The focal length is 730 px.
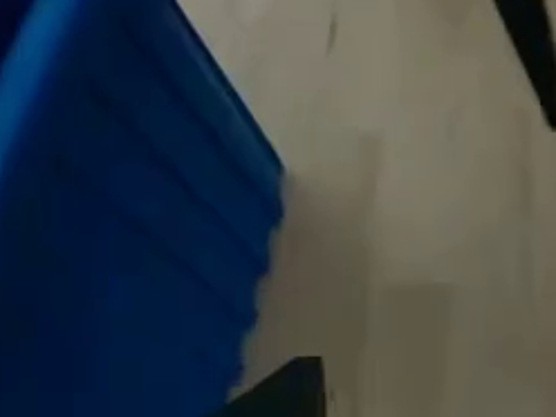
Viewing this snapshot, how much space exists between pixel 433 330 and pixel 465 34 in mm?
187

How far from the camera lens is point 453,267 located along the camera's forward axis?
1.179 feet

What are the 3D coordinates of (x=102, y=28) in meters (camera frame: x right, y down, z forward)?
(-0.059, -0.061, 0.268)

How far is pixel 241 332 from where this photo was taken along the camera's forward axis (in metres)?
0.38

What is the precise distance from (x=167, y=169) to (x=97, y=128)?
50 mm

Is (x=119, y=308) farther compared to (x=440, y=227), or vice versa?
(x=440, y=227)

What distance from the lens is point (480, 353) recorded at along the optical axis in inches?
13.02

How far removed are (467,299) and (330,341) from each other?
0.07m

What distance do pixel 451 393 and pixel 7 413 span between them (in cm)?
18.8

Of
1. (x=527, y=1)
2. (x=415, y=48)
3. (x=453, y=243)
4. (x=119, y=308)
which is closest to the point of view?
(x=527, y=1)

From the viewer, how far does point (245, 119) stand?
15.40 inches

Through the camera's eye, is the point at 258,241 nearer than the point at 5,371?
No

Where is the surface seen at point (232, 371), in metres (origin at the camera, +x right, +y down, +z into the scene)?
(-0.022, 0.083, 0.375)

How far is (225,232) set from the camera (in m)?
0.37

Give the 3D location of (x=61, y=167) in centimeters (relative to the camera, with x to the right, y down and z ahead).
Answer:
(-6.9, -1.3, 25.5)

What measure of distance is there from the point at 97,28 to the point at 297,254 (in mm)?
182

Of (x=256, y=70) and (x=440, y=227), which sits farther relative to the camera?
(x=256, y=70)

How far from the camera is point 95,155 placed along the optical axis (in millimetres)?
272

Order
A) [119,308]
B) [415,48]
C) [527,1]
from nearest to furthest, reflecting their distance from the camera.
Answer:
[527,1]
[119,308]
[415,48]

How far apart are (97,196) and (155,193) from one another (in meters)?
0.04

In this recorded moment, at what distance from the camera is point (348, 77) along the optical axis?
1.490ft

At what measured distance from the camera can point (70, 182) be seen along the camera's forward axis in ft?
0.85

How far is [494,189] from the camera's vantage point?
370 mm
